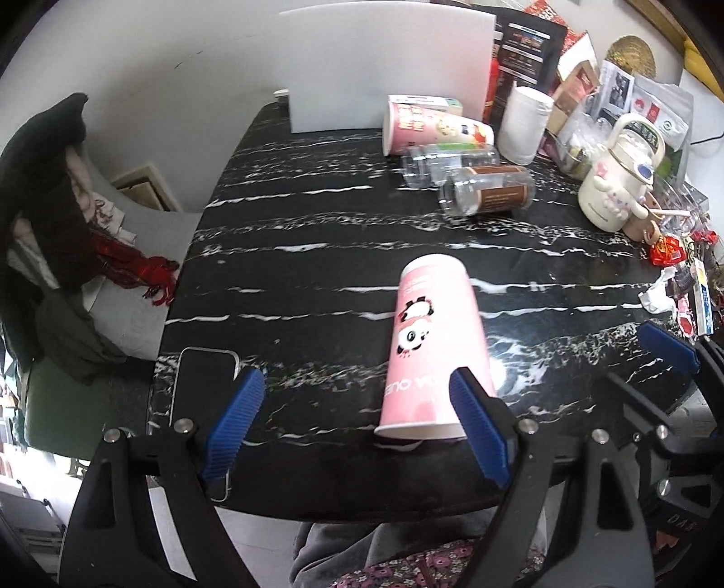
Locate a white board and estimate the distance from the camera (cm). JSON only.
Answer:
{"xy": [389, 68], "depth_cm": 35.6}

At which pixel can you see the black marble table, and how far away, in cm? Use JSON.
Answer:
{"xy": [317, 272], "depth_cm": 29.6}

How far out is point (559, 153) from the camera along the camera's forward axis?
374mm

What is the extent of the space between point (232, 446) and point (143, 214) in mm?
963

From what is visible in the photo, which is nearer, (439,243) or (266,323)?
(266,323)

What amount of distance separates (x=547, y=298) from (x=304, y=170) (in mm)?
377

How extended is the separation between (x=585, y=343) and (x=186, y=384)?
0.431m

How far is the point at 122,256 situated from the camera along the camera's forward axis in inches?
23.28

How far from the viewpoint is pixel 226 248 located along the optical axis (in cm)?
32.1

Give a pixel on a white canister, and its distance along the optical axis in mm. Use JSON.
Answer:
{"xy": [525, 125], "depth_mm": 330}

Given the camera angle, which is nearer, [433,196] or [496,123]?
[433,196]

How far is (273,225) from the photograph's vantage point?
0.336m

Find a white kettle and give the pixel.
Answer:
[618,181]

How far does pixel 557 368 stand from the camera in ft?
0.735

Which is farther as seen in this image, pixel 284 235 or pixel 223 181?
pixel 223 181

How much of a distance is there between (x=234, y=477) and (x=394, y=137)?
0.442m

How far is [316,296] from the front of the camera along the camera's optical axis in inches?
11.06

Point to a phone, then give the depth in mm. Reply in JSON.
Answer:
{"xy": [202, 380], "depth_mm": 231}

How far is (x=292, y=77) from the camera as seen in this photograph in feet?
1.236

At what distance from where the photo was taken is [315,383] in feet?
0.776

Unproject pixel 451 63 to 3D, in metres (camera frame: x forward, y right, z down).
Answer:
(0.328, 0.156, -0.377)

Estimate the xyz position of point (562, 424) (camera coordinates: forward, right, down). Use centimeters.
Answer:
(19.5, 20.2, 13.3)
